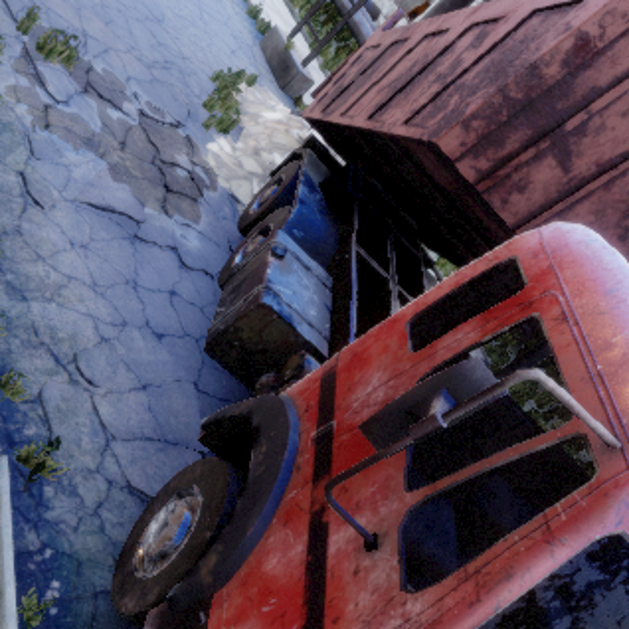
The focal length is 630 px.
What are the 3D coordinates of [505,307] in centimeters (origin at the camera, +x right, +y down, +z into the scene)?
(85, -1, 317)

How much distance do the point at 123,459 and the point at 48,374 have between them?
38.2 inches

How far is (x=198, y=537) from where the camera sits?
3818 millimetres

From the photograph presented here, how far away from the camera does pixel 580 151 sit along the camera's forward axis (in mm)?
5050

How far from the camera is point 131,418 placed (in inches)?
216

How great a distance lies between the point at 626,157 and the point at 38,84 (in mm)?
6292

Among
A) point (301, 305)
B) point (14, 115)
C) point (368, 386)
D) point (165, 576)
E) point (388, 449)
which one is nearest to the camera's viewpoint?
point (388, 449)

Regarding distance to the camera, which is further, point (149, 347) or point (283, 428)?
point (149, 347)

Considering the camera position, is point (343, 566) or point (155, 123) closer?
point (343, 566)

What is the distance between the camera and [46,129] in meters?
7.13

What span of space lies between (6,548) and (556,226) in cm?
371

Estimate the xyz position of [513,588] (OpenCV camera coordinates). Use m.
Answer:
(0.62, 0.89, 2.11)

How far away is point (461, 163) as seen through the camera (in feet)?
16.9

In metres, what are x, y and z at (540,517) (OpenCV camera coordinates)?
(0.72, 0.68, 2.20)

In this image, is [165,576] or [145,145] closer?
[165,576]

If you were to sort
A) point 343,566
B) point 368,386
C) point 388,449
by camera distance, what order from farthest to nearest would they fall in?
point 368,386
point 343,566
point 388,449

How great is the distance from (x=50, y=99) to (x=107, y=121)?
0.90 metres

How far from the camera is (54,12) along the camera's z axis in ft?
29.4

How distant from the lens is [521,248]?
347 centimetres

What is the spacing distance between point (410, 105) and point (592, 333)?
3.93 m

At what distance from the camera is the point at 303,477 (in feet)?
10.9

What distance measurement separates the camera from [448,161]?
17.2ft

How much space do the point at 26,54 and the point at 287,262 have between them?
4523mm
